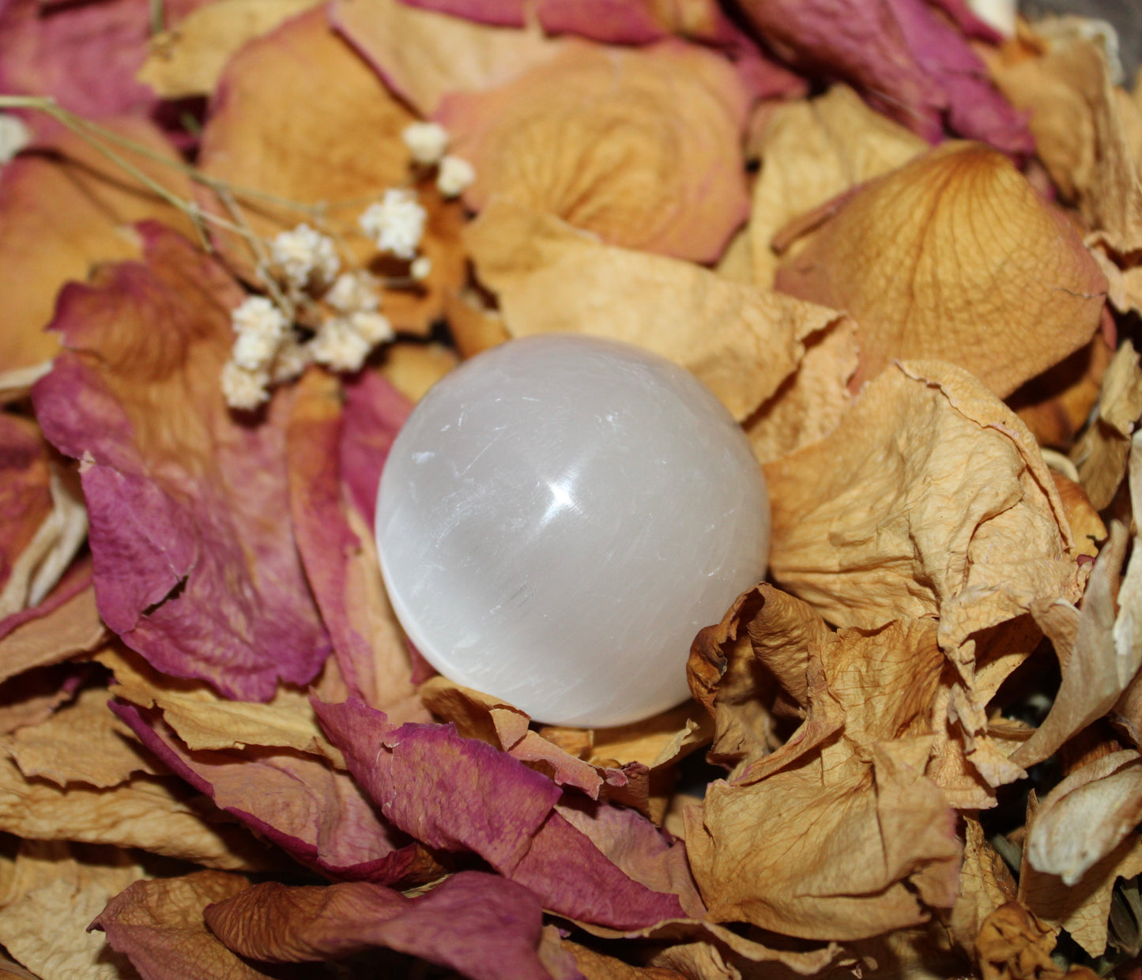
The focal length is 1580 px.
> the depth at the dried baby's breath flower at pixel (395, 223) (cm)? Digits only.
14.2
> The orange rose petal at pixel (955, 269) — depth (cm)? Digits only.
12.9
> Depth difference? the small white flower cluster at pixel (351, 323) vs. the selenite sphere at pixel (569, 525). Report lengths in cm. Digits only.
2.7
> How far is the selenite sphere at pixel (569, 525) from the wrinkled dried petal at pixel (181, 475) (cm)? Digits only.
3.7
